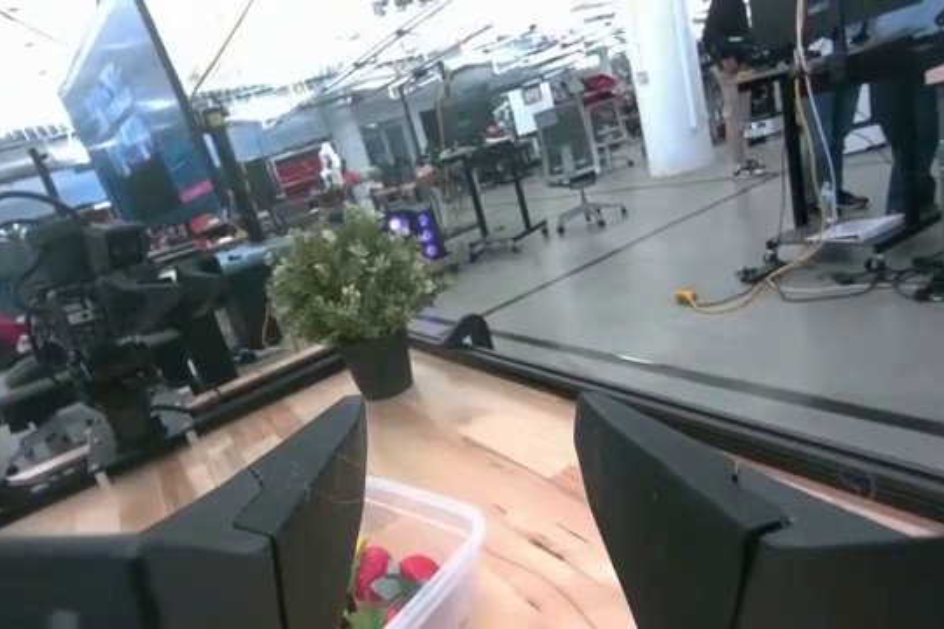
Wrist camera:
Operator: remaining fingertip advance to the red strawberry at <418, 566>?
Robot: around 6.5 in
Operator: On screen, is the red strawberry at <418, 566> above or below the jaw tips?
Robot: below
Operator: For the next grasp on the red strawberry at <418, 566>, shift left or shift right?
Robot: left
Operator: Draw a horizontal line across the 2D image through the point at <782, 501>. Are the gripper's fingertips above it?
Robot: yes
